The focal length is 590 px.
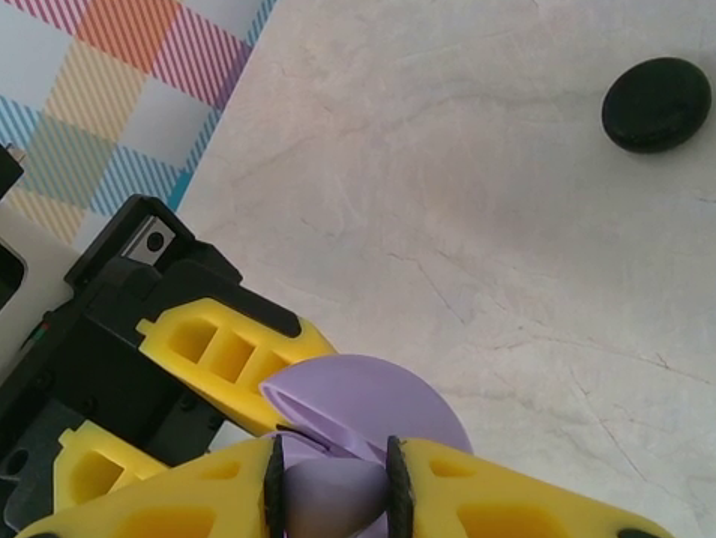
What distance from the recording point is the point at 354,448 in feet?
0.368

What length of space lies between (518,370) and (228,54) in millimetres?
544

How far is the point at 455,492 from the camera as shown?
0.237 ft

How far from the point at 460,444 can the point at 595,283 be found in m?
0.232

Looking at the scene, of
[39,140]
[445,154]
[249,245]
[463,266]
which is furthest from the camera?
[39,140]

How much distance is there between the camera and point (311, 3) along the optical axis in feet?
1.923

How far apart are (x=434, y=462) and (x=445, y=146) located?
0.349 metres

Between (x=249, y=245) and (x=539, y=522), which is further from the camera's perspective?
(x=249, y=245)

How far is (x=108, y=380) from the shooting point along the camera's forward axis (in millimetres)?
157

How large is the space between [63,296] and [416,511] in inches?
5.00

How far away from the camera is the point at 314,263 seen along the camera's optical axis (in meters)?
0.474

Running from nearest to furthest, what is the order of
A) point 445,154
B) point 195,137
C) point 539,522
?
point 539,522 → point 445,154 → point 195,137

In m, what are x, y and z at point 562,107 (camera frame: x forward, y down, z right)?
(0.351, -0.096, 0.120)

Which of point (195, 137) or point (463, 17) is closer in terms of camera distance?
point (463, 17)

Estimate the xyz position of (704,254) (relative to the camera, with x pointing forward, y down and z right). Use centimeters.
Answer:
(27.8, -0.7, 15.9)

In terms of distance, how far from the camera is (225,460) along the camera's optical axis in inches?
3.19

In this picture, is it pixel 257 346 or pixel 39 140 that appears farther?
pixel 39 140

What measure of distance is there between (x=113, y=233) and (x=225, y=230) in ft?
1.395

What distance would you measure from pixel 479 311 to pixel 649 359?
98 mm

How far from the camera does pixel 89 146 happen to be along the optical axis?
64.8cm

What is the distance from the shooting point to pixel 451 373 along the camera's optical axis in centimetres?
35.7

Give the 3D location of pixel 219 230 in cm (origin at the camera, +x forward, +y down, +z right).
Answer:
(59.5, -3.9, -14.1)

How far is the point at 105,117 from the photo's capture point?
647 millimetres
